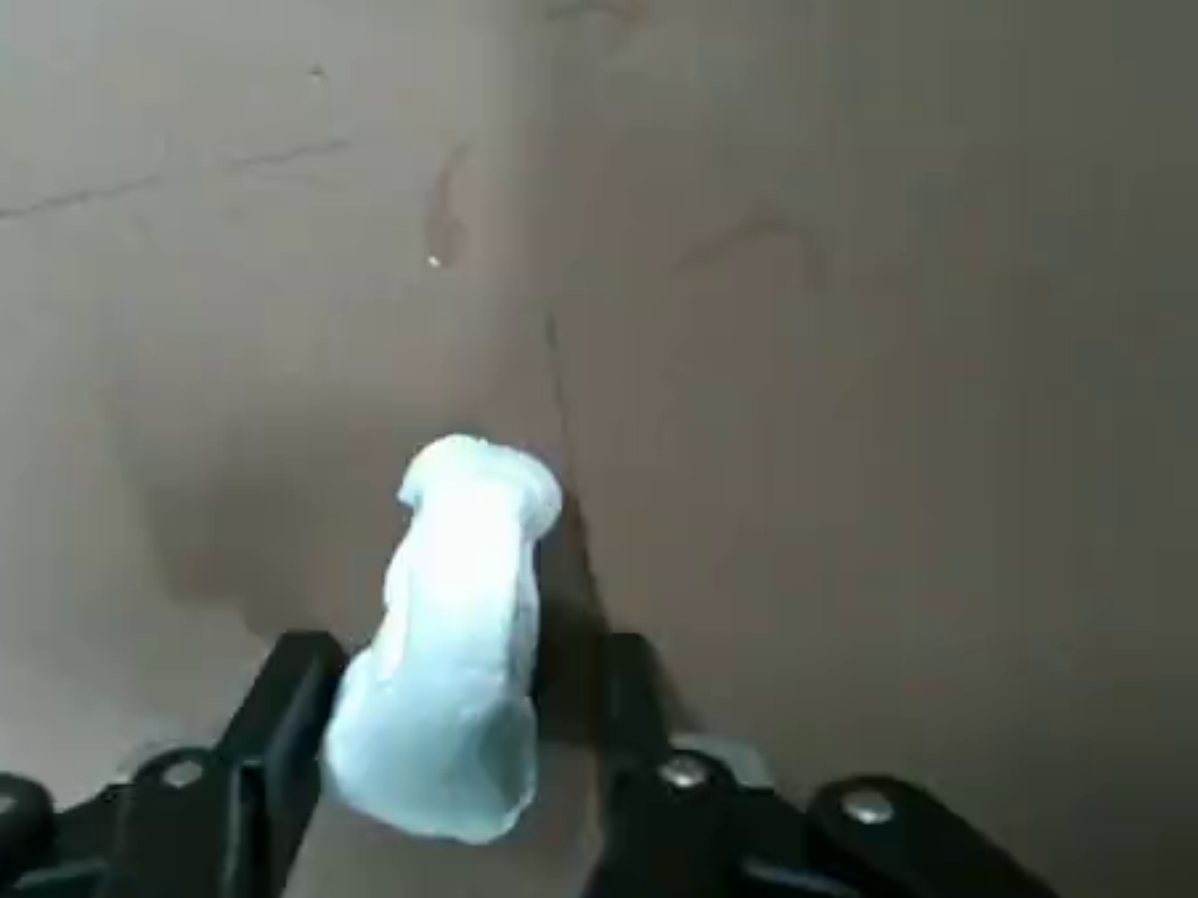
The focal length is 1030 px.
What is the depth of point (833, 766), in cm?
15.8
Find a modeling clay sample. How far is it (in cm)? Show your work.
Pixel: (446, 652)
Endpoints: (411, 836), (517, 447)
Size in the image = √((517 - 411)² + (836 - 447)²) = 403 px
True size ≈ 5.3 cm
Distance = focal length × true size / size in the image = 1030 × 5.3 / 403 = 13.5 cm
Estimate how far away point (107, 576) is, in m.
0.15
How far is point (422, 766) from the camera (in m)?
0.13
